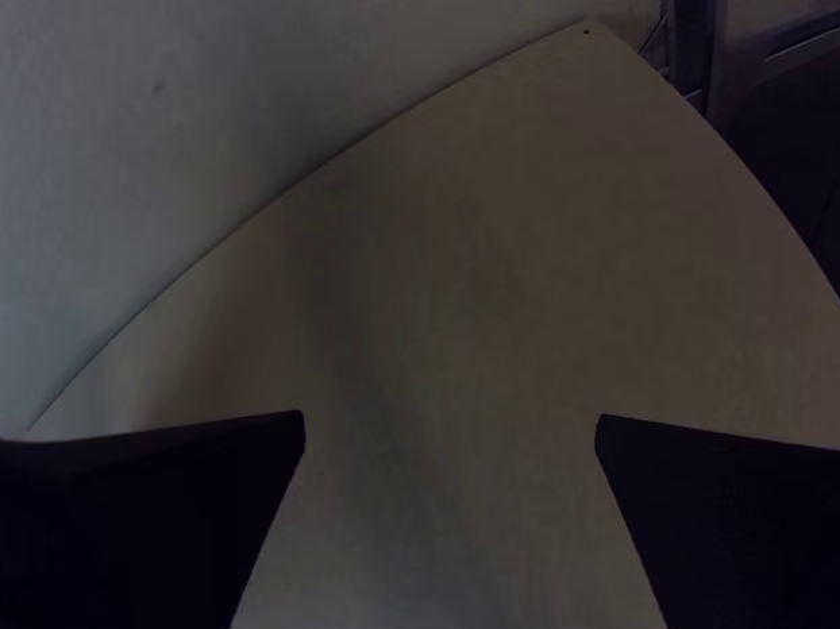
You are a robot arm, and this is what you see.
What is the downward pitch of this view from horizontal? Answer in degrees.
60 degrees
